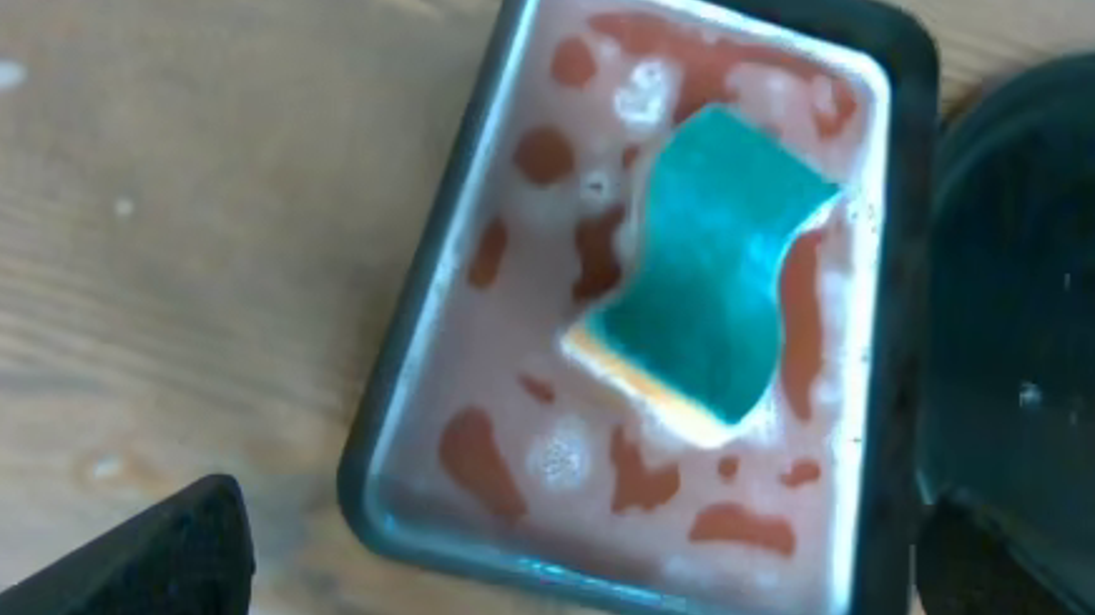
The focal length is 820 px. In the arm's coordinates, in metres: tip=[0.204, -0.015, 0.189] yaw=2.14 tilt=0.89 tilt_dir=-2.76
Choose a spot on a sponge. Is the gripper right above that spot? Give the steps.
Sponge: pixel (712, 272)
Where the gripper would land: (457, 566)
Offset right in the picture ≈ 0.084 m
Offset up in the picture ≈ 0.102 m
Picture right, in the arm's axes = (cos(yaw), sin(yaw)) = (cos(2.14), sin(2.14)) = (-0.539, 0.842)
Picture up, in the arm's axes = (-sin(yaw), cos(yaw)) = (-0.842, -0.539)
Move = offset right · picture right + offset up · picture up = 0.084 · (-0.539, 0.842) + 0.102 · (-0.842, -0.539) = (-0.131, 0.016) m
Target = tip + move = (0.204, -0.015) + (-0.131, 0.016) = (0.073, 0.001) m
Length of the move = √((-0.131)² + 0.016²) = 0.132 m
Lined up (within 0.02 m)? 0.132 ≥ 0.02, so no
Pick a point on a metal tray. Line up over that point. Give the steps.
Metal tray: pixel (428, 294)
Where the gripper would land: (457, 566)
Offset right in the picture ≈ -0.016 m
Offset up in the picture ≈ 0.092 m
Picture right, in the arm's axes = (cos(yaw), sin(yaw)) = (cos(2.14), sin(2.14)) = (-0.539, 0.842)
Picture up, in the arm's axes = (-sin(yaw), cos(yaw)) = (-0.842, -0.539)
Move = offset right · picture right + offset up · picture up = -0.016 · (-0.539, 0.842) + 0.092 · (-0.842, -0.539) = (-0.069, -0.063) m
Target = tip + move = (0.204, -0.015) + (-0.069, -0.063) = (0.135, -0.078) m
Length of the move = √((-0.069)² + (-0.063)²) = 0.093 m
Lined up before moving (within 0.02 m)? 0.093 ≥ 0.02, so no
